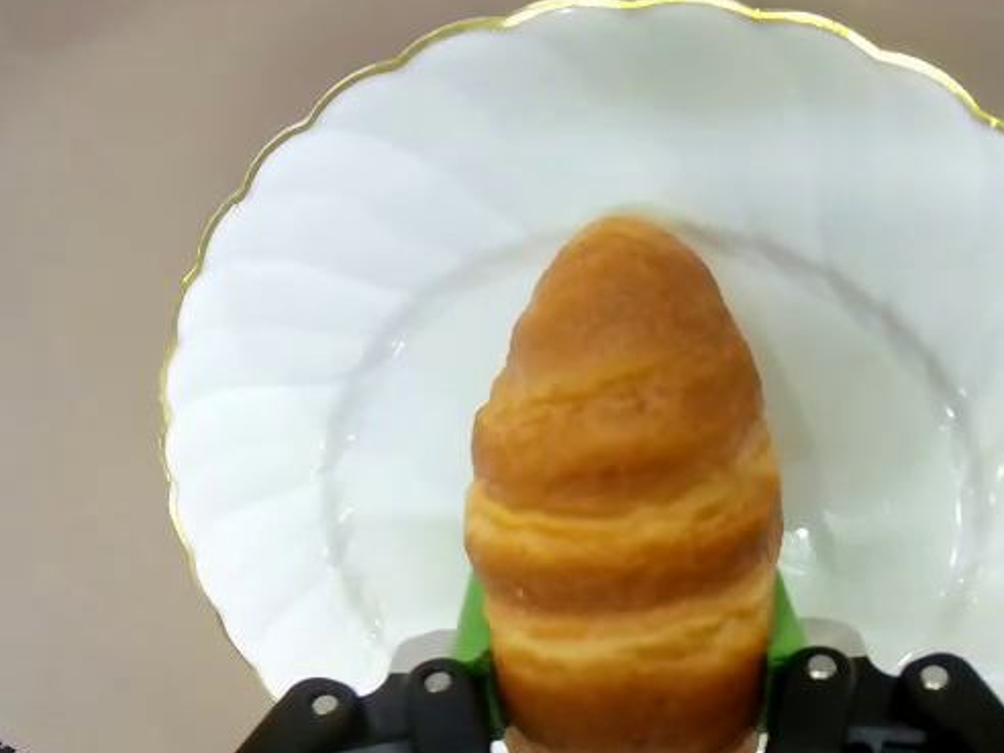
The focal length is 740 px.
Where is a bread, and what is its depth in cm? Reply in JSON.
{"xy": [625, 511], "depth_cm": 9.9}
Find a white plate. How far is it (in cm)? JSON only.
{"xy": [956, 243], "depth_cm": 10.6}
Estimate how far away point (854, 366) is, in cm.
11.9
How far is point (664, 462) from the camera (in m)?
0.098
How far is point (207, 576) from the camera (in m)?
0.164
